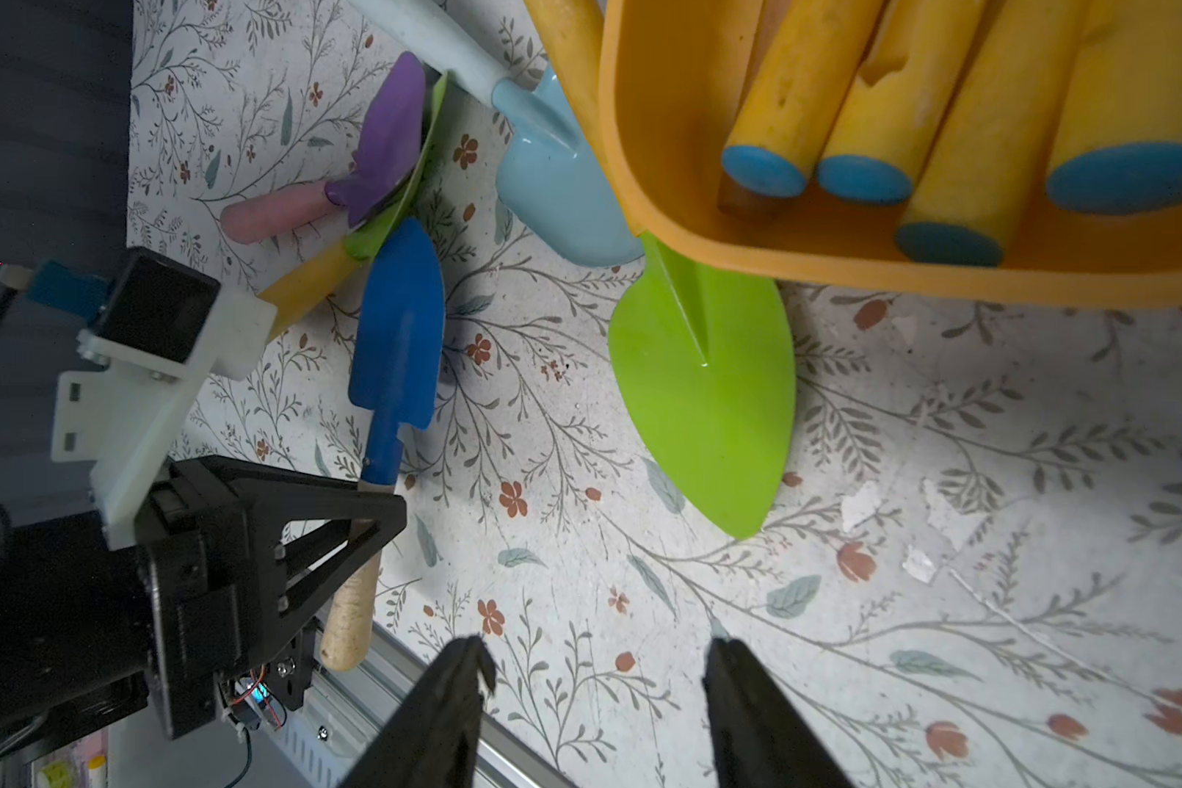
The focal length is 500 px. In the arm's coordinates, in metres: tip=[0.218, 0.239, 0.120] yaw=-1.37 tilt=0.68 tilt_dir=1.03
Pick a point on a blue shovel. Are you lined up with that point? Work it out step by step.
Blue shovel: at (403, 302)
Spot straight below the gripper: (747, 523)
Error right in the image ≈ -0.174 m
Error up in the image ≈ 0.086 m
Image right, in the arm's axes = (cos(yaw), sin(yaw)) = (cos(-1.37), sin(-1.37)) = (0.199, -0.980)
Image up, in the arm's axes = (-sin(yaw), cos(yaw)) = (0.980, 0.199)
Move = error right × image right + error up × image up = -0.174 × (0.199, -0.980) + 0.086 × (0.980, 0.199) = (0.050, 0.188) m
Goal = tip + move = (0.218, 0.239) + (0.050, 0.188) = (0.268, 0.427) m
Length of the move = √(0.050² + 0.188²) = 0.195 m
Lined up (within 0.02 m)? 0.195 ≥ 0.02, so no
